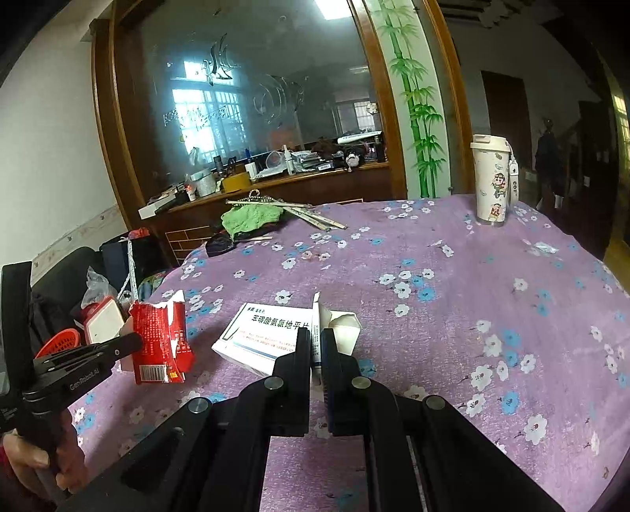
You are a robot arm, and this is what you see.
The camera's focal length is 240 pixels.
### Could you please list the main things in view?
In view are a white box, a red packet, a lidded cup, a green cloth, some light-coloured sticks, a floral-patterned cloth, a large mirror and black grippers.

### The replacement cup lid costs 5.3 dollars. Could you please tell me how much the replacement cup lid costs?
5.3 dollars.

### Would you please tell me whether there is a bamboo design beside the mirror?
Yes, there is.

### Quick check: how far is the white medicine box seen at (264,335) from the spot at pixel (449,386) in mm? Format: JSON
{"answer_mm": 163}

### Estimate depth: the spot at pixel (449,386). Use mm. Format: JSON
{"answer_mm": 168}

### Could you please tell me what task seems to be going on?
Handling a small white box with a gripper.

